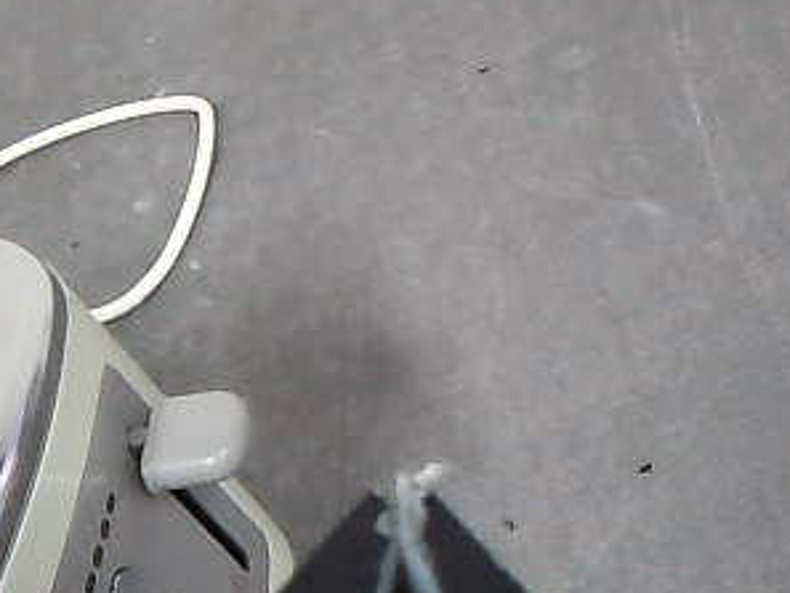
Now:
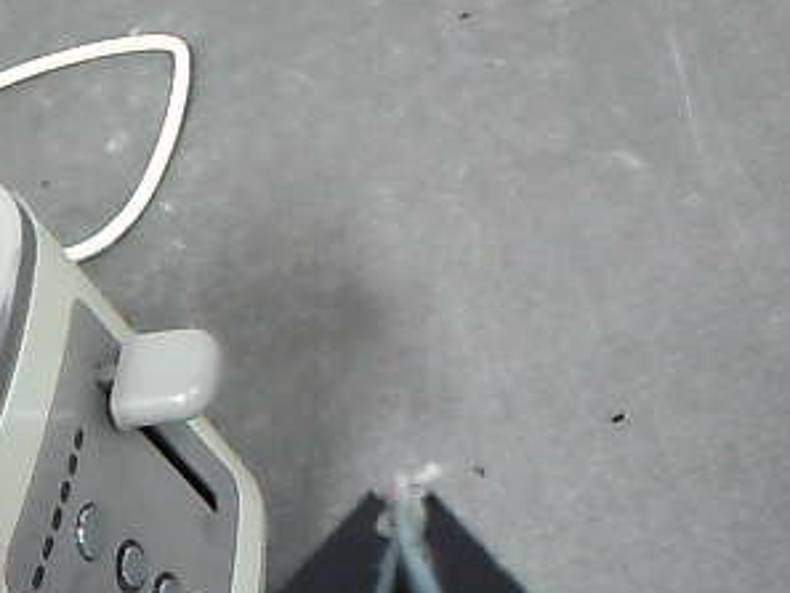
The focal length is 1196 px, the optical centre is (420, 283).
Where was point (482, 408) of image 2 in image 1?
[510, 460]
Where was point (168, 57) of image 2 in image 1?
[193, 117]
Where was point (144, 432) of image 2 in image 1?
[175, 494]
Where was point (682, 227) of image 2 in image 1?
[705, 275]
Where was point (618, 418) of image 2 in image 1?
[646, 469]
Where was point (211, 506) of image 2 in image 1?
[242, 567]
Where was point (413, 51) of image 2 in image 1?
[434, 106]
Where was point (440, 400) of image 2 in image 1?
[467, 453]
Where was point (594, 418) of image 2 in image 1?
[622, 469]
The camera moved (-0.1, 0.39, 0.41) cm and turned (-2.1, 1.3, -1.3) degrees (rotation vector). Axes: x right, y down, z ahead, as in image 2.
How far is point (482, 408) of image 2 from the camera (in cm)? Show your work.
In image 1: (510, 460)
Lens distortion: small
Corrected for the turn = (510, 460) rotated by (2.1, -1.3, 1.3) degrees = (479, 417)
Shift in y = 417 − 408 = 9 px, too small to triangulate
Depth by eye ≈ 44.1 cm
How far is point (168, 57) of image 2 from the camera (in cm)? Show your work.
In image 1: (193, 117)
Lens distortion: small
Corrected for the turn = (193, 117) rotated by (2.1, -1.3, 1.3) degrees = (168, 66)
Shift in y = 66 − 57 = 9 px, too small to triangulate
Depth by eye ≈ 62.8 cm
